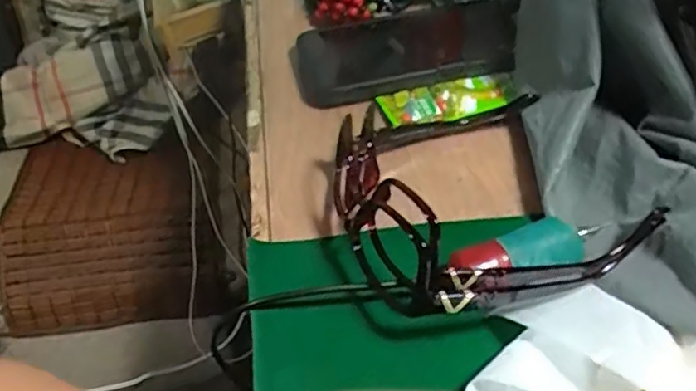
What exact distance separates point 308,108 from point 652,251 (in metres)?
0.244

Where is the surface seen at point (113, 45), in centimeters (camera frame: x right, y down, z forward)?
(-38.2, -24.4, 104.3)

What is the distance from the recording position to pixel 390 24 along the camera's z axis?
1.843 ft

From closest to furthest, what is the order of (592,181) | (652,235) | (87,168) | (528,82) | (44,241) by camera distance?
(652,235) < (592,181) < (528,82) < (44,241) < (87,168)

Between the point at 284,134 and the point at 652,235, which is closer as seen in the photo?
the point at 652,235

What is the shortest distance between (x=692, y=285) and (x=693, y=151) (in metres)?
0.078

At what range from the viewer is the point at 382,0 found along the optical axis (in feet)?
1.732

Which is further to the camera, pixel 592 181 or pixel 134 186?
pixel 134 186

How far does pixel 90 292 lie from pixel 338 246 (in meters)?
0.597

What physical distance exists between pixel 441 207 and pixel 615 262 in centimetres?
11.2

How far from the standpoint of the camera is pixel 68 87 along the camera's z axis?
1.048 meters

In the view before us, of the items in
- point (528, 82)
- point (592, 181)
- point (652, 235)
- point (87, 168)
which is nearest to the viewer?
point (652, 235)

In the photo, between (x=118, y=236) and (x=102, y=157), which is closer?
(x=118, y=236)

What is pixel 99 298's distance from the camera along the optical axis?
34.07 inches

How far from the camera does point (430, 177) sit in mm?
425

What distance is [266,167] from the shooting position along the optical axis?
43.9 centimetres

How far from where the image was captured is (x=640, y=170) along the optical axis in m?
0.367

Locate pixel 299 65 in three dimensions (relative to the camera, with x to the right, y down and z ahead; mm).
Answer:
(-39, -103, 513)

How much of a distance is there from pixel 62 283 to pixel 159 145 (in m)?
0.259

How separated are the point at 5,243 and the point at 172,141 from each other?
11.15 inches

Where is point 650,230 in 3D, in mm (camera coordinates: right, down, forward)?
(156, 18, 334)

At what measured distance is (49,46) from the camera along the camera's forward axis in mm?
1127

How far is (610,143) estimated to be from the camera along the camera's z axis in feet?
1.279
